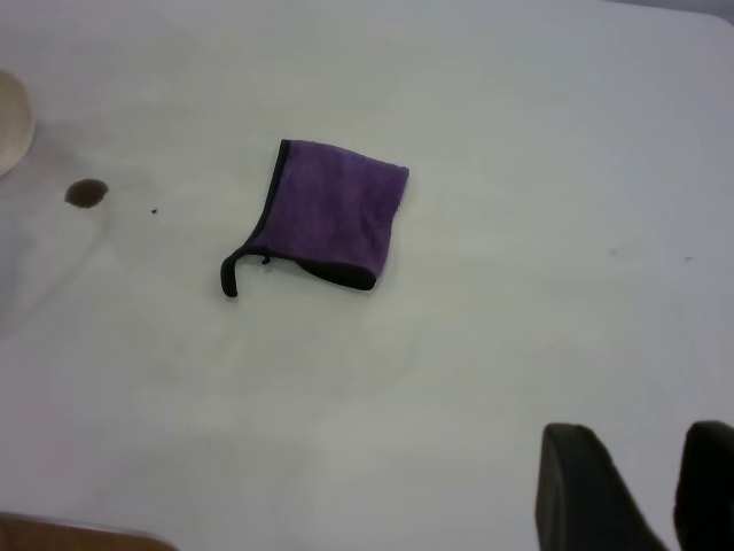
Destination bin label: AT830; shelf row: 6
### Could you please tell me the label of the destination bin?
AT830

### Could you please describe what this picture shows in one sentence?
A folded purple cloth with black edging lies on a white surface, with dark gripper fingers visible at the lower right.

### What's the depth to the purple rag at (334, 211)?
Roughly 56.9cm from the viewpoint.

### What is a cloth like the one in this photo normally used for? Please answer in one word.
Cleaning

### Tell me which of the spot at pixel (614, 417) and the spot at pixel (712, 54) sits nearer to the lens.
The spot at pixel (614, 417) is nearer.

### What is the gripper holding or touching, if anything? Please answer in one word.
Nothing

